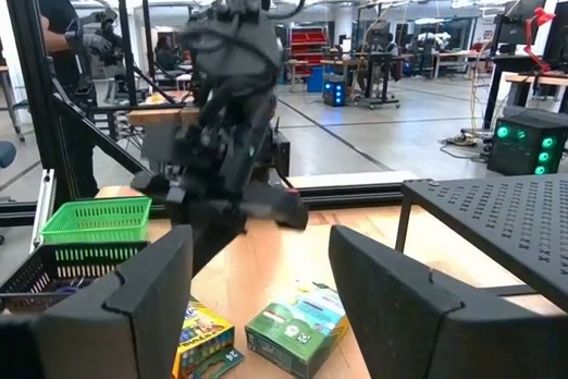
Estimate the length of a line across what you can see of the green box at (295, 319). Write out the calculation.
Real span ≈ 7.8 cm
Opposite edges: (271, 302), (334, 349)
Span in pixels = sqrt((334 - 271)^2 + (349 - 302)^2) = 79 px
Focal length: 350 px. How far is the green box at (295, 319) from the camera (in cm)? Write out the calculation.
Distance from the camera = focal length * real span / span in pixels = 350 * 7.8 / 79 = 34.6 cm
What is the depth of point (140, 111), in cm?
187.9
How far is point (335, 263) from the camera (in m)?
0.101
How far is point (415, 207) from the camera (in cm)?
66.1
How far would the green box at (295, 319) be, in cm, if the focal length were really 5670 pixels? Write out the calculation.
Distance from the camera = focal length * real span / span in pixels = 5670 * 7.8 / 79 = 559.8 cm
